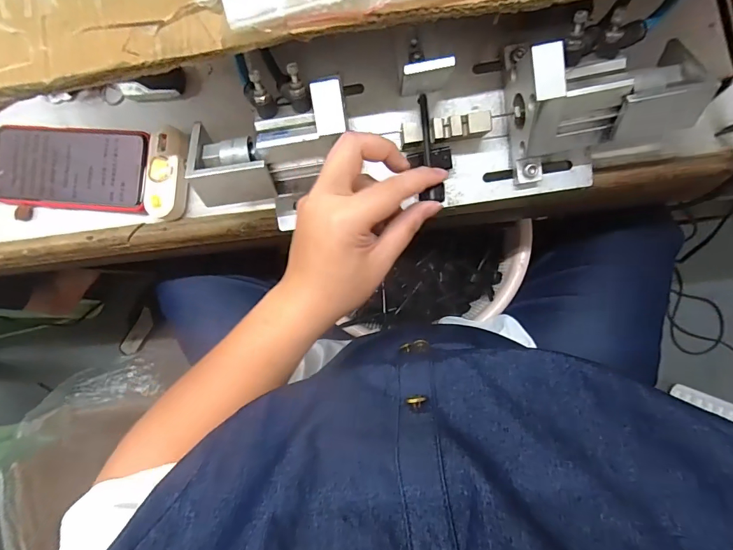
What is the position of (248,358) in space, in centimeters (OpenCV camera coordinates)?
(-8.8, 6.3, 30.0)

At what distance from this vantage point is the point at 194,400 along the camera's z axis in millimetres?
312

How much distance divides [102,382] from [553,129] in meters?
0.73

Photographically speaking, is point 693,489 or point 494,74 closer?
point 693,489

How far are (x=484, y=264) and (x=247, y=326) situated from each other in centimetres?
37.2

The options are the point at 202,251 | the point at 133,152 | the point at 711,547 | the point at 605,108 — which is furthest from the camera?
the point at 202,251

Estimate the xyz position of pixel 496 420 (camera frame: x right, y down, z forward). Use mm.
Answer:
(72, 81, 226)

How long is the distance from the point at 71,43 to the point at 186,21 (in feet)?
0.27

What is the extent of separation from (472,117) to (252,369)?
255 millimetres

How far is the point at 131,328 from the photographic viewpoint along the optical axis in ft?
3.67

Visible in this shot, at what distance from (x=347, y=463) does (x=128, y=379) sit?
0.56 meters

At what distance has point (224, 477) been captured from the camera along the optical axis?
0.24 metres

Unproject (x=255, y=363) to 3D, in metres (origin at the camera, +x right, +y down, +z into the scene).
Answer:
(-0.081, 0.065, 0.295)

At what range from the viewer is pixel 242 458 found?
24.8 cm

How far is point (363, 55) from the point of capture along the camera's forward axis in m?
0.34

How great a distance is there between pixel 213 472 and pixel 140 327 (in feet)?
3.40

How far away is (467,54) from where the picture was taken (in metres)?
0.34

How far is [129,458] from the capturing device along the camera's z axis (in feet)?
1.01

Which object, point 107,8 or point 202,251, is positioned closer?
point 107,8

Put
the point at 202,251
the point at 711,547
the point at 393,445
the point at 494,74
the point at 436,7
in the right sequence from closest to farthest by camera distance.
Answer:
the point at 711,547 → the point at 393,445 → the point at 436,7 → the point at 494,74 → the point at 202,251

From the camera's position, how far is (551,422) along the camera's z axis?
219mm

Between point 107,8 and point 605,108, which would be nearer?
point 107,8

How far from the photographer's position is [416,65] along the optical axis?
28.4 centimetres
